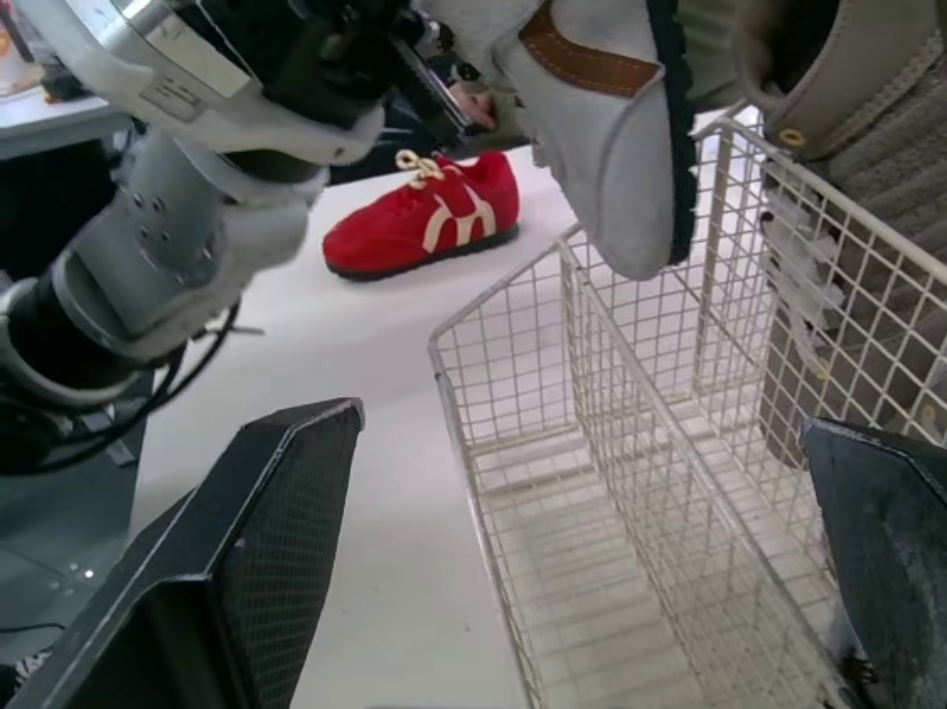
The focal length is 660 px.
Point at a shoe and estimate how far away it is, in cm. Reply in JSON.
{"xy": [459, 209], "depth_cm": 52.1}
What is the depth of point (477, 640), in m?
0.279
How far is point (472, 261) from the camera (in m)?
0.514
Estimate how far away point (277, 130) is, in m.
0.185
